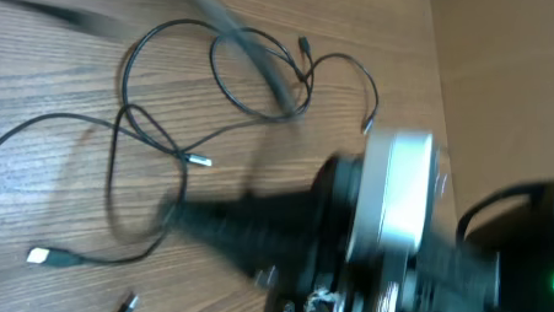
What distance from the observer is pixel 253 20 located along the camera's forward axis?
0.593 metres

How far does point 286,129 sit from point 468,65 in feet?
1.722

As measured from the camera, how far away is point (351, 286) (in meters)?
0.180

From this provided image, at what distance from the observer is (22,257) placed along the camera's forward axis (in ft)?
1.260

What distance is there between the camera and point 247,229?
0.188 m

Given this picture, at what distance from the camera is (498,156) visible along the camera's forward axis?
839 mm

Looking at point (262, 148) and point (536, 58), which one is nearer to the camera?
point (262, 148)

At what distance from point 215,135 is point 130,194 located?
131 millimetres

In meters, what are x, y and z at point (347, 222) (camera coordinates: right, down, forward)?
(0.034, 0.032, 0.188)

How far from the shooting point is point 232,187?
536 millimetres

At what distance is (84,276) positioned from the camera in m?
0.413

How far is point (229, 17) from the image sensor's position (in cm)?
56.5

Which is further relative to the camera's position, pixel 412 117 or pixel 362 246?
pixel 412 117

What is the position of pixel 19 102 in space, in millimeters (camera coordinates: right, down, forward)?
(-244, -50, 399)

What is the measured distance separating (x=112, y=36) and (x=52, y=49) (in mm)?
65

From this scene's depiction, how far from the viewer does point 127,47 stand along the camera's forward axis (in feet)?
1.547

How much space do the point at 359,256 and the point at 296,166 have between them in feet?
1.560

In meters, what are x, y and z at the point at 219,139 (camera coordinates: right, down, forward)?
(-0.074, -0.021, 0.533)

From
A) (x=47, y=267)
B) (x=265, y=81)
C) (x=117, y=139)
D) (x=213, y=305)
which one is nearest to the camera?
(x=47, y=267)

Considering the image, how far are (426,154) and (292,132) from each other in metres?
0.477

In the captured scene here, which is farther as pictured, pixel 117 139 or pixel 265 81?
pixel 265 81

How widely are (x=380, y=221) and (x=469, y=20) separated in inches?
35.49

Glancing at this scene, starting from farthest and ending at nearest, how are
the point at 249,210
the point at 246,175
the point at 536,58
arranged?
1. the point at 536,58
2. the point at 246,175
3. the point at 249,210
